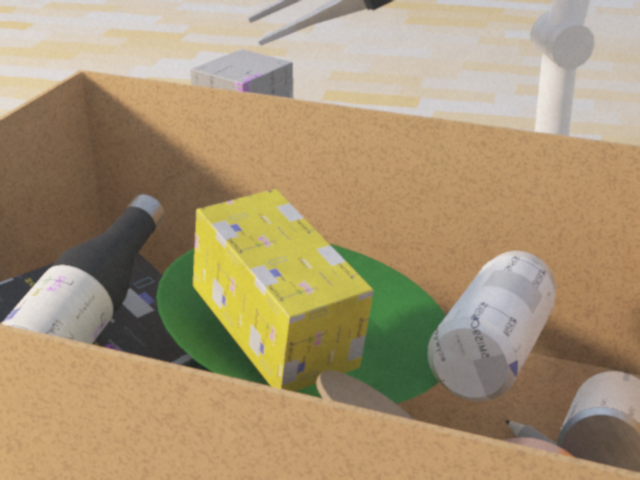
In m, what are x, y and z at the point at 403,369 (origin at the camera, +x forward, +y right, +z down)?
(0.787, 0.063, 0.097)

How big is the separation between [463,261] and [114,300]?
325mm

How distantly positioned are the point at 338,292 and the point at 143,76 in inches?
40.19

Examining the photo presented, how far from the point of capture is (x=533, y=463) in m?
0.524

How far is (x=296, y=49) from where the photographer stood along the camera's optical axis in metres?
1.727

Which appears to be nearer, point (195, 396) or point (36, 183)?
point (195, 396)

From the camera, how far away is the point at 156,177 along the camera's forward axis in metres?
1.035

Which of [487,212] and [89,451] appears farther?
[487,212]

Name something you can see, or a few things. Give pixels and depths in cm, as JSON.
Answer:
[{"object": "box", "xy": [280, 289], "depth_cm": 68.3}]

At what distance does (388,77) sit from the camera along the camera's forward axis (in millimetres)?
1608

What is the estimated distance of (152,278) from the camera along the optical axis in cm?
92.4

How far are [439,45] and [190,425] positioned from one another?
124.2cm

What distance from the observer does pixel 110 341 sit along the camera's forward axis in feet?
2.766

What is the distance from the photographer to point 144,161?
3.384 feet

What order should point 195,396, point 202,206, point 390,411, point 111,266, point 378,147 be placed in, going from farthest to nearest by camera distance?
point 202,206 → point 378,147 → point 111,266 → point 390,411 → point 195,396

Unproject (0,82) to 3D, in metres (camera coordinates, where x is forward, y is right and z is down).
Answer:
(1.609, -0.489, -0.241)

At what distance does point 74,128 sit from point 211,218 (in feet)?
1.094

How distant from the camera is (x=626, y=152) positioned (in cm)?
84.6
